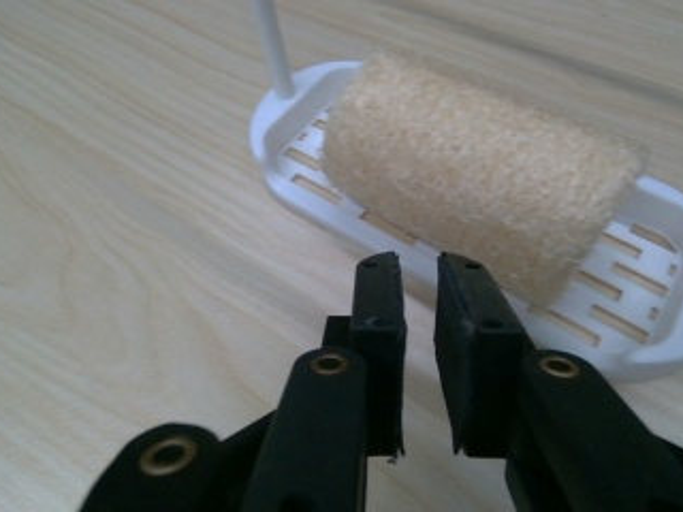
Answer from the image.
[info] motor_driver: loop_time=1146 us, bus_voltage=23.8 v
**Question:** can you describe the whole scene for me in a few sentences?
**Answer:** a white slotted tray sits on a pale wood-grain surface, with a rough, beige, loofah-like roll resting in it. a thin white post rises from one end of the tray. the black jaws of a gripper reach in from the bottom of the view.

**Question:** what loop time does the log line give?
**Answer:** 1146 us

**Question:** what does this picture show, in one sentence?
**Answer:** a black gripper is in front of a white slotted tray holding a beige, fibrous roll that looks like a loofah.

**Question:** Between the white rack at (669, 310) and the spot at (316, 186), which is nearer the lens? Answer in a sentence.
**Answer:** The white rack at (669, 310) is closer.

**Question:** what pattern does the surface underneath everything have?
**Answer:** light wood grain

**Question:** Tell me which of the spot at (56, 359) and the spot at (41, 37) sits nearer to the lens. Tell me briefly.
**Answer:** Should be the spot at (56, 359).

